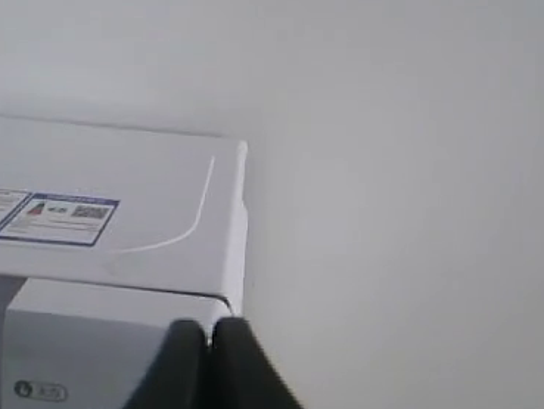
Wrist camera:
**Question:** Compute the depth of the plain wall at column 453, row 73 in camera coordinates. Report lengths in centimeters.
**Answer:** The depth is 53 centimetres.

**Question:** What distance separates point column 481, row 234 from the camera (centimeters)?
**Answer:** Approximately 58 centimetres.

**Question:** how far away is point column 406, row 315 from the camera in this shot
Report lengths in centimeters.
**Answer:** 60 centimetres or so.

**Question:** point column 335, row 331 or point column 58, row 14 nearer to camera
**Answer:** Point column 58, row 14 is closer to the camera.

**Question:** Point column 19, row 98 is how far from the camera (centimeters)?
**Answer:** Looks like 54 centimetres.

